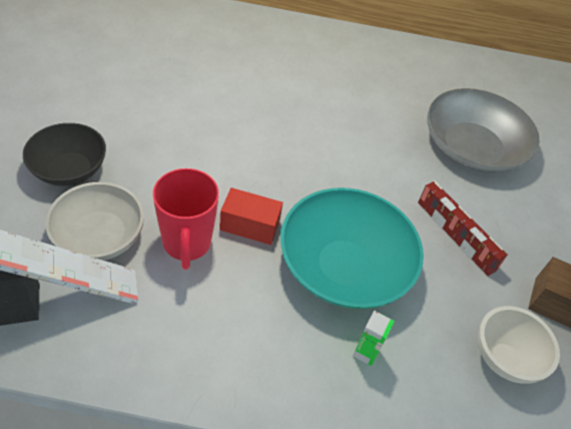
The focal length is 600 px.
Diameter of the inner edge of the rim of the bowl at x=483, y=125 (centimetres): 16.6
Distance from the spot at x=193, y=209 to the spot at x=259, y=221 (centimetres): 8.8
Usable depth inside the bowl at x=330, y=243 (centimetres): 4.4
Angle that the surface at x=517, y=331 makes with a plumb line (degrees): 40
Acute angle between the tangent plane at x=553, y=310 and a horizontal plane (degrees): 90
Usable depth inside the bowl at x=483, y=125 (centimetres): 3.8
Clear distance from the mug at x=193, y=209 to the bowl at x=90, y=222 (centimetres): 2.0
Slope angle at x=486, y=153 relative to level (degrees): 0
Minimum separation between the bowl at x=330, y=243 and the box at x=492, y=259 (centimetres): 6.5
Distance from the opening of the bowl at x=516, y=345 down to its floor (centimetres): 3.9
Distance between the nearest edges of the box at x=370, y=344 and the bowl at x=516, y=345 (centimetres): 10.6
